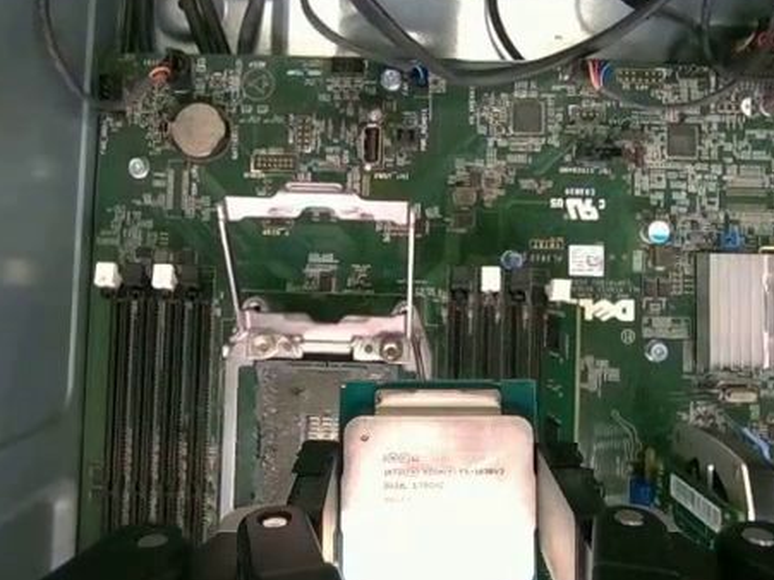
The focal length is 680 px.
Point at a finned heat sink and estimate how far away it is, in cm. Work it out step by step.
Location: (762, 308)
Edge pixels: (763, 370), (765, 255)
Apparent span = sqrt((765 - 763)^2 + (370 - 255)^2) = 115 px
Real span: about 4.1 cm
Distance = focal length * real span / apparent span = 680 * 4.1 / 115 = 24.2 cm
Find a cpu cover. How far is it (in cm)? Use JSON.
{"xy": [349, 206], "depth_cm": 24.8}
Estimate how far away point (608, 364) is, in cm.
25.0
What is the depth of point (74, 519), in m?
0.248
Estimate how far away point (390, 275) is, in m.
0.253
